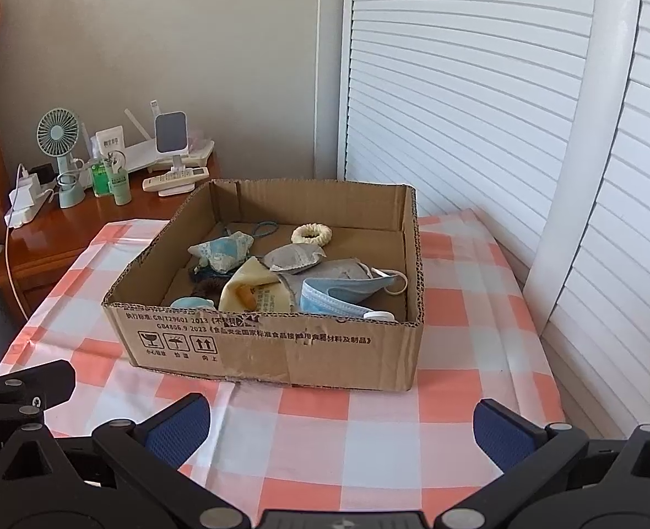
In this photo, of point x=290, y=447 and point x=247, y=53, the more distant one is point x=247, y=53.
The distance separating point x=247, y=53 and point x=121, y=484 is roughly 1033mm.
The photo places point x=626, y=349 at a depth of 306mm.
